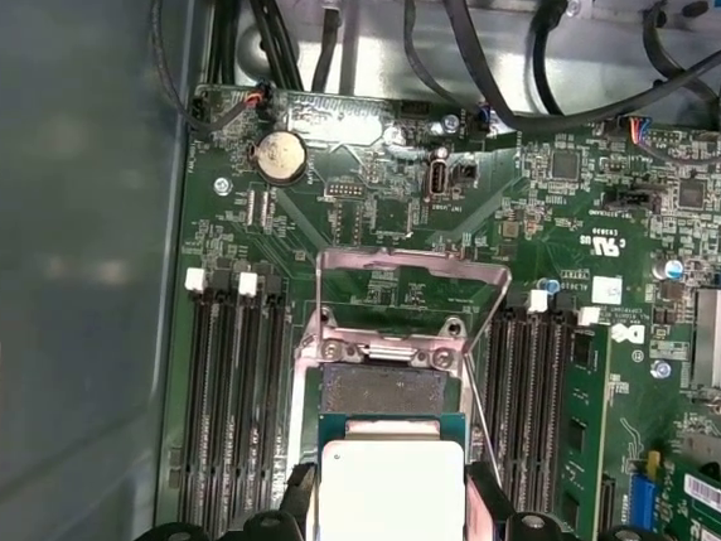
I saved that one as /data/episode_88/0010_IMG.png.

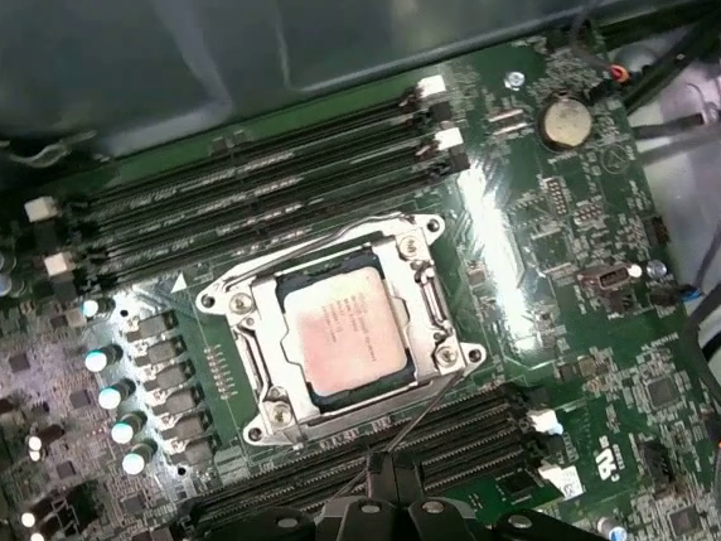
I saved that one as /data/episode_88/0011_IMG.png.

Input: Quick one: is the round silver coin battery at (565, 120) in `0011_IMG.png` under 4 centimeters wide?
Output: yep
